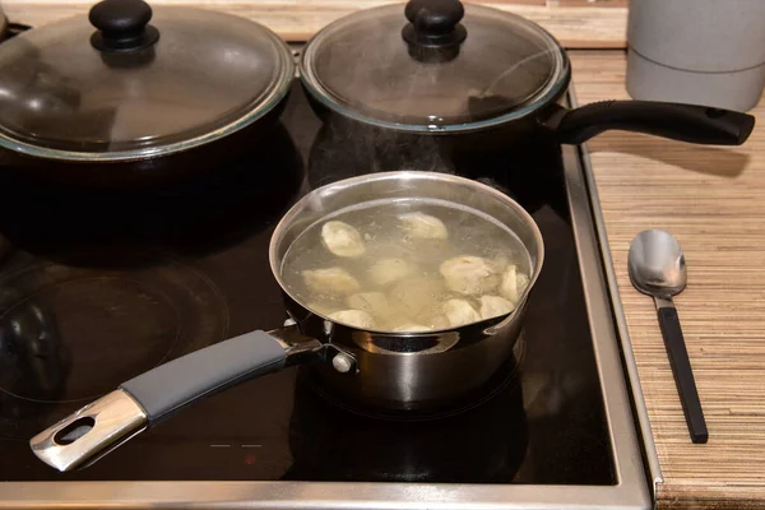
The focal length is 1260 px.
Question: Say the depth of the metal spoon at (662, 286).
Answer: about 81.5 cm

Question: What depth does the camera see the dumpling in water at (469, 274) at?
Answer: about 78.3 cm

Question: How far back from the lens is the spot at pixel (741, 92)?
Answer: about 98.9 cm

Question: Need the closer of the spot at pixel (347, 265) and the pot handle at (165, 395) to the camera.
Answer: the pot handle at (165, 395)

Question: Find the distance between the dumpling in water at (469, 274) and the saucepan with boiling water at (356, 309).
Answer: about 7.6 cm

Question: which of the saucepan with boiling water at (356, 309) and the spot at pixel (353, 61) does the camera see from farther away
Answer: the spot at pixel (353, 61)

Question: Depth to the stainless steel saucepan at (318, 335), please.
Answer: about 71.2 cm

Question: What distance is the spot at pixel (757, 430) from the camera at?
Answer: about 72.8 cm

